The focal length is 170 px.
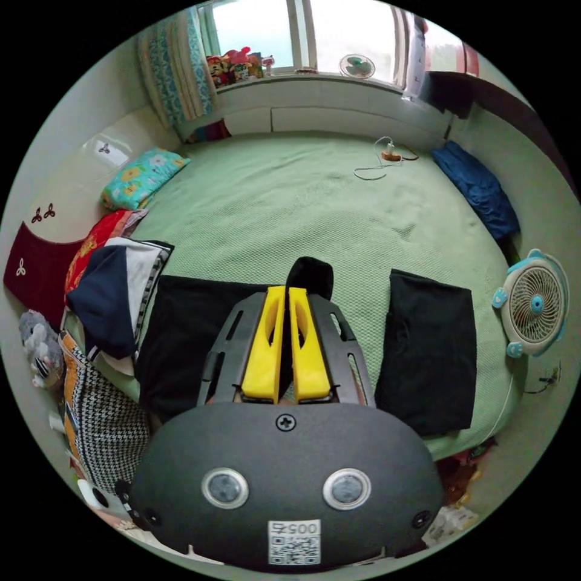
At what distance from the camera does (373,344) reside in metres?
0.307

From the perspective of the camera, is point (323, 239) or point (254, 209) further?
point (254, 209)

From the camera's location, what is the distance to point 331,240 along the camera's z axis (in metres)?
0.425

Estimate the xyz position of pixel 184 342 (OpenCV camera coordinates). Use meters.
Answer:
(-0.245, 0.113, 0.332)

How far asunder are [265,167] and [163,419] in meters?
0.978

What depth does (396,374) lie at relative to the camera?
10.20 inches

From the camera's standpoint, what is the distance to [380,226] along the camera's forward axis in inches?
17.28

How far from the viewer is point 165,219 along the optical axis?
555 millimetres

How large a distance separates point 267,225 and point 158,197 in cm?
76.8

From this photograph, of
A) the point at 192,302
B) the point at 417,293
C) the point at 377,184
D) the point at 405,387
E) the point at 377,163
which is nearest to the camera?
the point at 405,387

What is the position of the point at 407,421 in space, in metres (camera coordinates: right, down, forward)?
(0.219, 0.244, 0.218)

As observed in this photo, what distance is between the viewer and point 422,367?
254 mm

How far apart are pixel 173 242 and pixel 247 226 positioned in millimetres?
275

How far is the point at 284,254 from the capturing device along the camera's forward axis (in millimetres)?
420

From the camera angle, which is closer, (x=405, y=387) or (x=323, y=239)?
(x=405, y=387)

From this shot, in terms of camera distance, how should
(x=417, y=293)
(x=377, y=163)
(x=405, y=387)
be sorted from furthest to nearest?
(x=377, y=163) → (x=417, y=293) → (x=405, y=387)

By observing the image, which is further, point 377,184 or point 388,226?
point 377,184

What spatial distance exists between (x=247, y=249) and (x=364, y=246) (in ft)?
1.012

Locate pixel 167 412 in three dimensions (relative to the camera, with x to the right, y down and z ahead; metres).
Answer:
(-0.293, 0.281, 0.271)

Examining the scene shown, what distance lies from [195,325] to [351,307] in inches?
13.87

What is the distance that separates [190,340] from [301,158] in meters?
0.897

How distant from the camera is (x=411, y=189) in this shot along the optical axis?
0.529 m

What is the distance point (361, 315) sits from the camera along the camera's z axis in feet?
1.095
